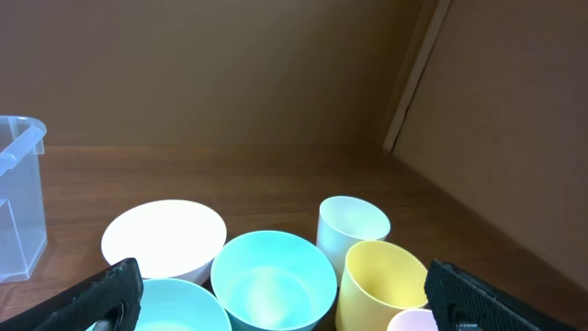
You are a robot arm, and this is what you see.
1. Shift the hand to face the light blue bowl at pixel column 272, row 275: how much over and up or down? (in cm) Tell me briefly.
2.2 cm left and 18.3 cm down, roughly.
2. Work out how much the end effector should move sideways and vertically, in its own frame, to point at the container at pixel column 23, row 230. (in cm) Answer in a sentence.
Shift 25.0 cm left and 9.8 cm down.
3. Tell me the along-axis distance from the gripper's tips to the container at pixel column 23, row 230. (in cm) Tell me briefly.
15.0 cm forward.
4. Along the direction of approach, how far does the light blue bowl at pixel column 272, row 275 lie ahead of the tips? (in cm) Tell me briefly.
The light blue bowl at pixel column 272, row 275: 18.3 cm.
